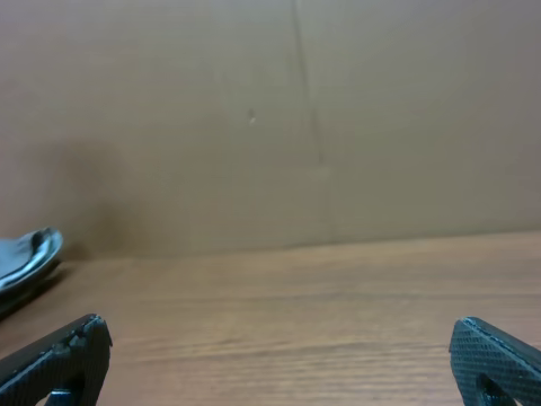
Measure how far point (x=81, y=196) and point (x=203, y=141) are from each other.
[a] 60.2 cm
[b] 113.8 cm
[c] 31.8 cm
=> [c]
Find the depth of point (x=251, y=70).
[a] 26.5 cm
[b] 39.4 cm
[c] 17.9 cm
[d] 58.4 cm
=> [d]
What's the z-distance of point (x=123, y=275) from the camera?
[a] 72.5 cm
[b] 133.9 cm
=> [a]
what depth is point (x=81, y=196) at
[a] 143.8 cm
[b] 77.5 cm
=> [b]
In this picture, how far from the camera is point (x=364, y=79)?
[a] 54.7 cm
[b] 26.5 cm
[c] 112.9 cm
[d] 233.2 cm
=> [a]
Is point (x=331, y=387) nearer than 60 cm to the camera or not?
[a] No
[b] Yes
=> [b]
